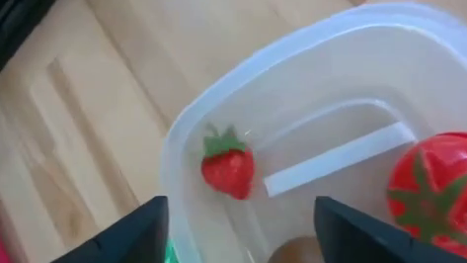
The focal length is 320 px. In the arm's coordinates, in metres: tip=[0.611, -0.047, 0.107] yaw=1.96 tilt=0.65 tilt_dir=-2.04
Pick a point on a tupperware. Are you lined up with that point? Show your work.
Tupperware: pixel (187, 146)
Where the gripper would land if lowered straight down: (308, 204)
Error right in the image: about -0.060 m
Error up in the image: about 0.033 m
Image right, in the arm's axes = (cos(yaw), sin(yaw)) = (cos(1.96), sin(1.96)) = (-0.379, 0.925)
Image up, in the arm's axes = (-sin(yaw), cos(yaw)) = (-0.925, -0.379)
Move = error right * image right + error up * image up = -0.060 * (-0.379, 0.925) + 0.033 * (-0.925, -0.379) = (-0.008, -0.068) m
New position = tip + move = (0.611, -0.047) + (-0.008, -0.068) = (0.603, -0.115) m
Distance to move = sqrt((-0.008)^2 + (-0.068)^2) = 0.068 m
Lined up (within 0.02 m)? 0.068 >= 0.02, so no
